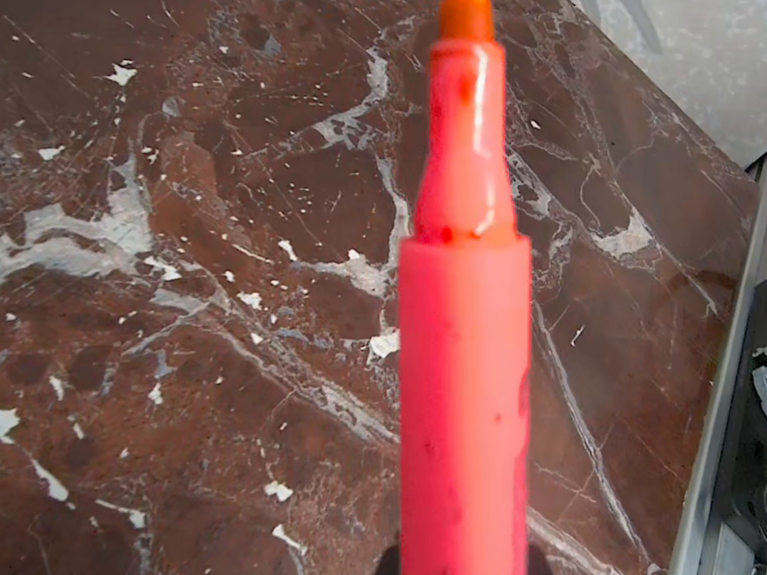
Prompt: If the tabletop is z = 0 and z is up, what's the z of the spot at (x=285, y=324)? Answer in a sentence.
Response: Measured up from the tabletop, the spot at (x=285, y=324) is at 0.0 centimeters.

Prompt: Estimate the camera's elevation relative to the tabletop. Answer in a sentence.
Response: The camera is 20.3 centimeters above the tabletop.

